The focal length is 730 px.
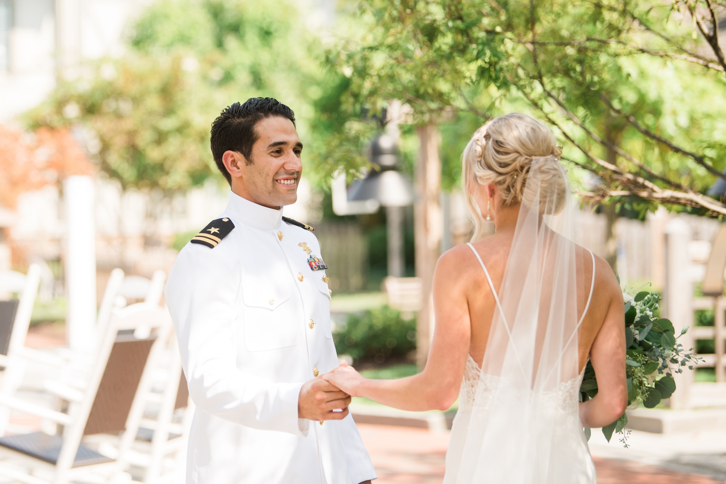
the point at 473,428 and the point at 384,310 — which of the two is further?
the point at 384,310

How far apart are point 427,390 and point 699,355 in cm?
732

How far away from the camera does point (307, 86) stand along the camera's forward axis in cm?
1920

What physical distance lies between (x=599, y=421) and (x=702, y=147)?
7.62 feet

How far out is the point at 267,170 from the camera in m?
2.25

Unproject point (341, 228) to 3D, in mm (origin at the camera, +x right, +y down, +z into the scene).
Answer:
(-617, -384, 20719)

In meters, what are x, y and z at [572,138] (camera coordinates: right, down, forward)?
(1.17, -0.58, 4.04)

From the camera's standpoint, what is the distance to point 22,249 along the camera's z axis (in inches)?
636

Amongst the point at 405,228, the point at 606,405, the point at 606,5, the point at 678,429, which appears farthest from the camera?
the point at 405,228

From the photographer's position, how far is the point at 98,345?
403 centimetres

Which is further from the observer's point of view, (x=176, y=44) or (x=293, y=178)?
(x=176, y=44)

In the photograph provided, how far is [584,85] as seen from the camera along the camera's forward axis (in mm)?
4039

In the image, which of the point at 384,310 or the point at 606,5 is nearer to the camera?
the point at 606,5

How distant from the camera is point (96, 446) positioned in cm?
443

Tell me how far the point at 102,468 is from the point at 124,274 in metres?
12.3

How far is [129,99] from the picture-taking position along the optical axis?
48.6 feet

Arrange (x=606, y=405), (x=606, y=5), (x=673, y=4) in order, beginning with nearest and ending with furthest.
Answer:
1. (x=606, y=405)
2. (x=673, y=4)
3. (x=606, y=5)

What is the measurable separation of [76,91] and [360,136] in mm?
11783

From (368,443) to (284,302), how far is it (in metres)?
4.35

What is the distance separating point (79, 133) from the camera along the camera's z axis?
431 inches

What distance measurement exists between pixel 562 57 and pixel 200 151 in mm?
11772

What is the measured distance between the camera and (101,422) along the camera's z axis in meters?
3.90

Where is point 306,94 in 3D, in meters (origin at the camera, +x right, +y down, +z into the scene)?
(-1.49, -3.86, 18.98)
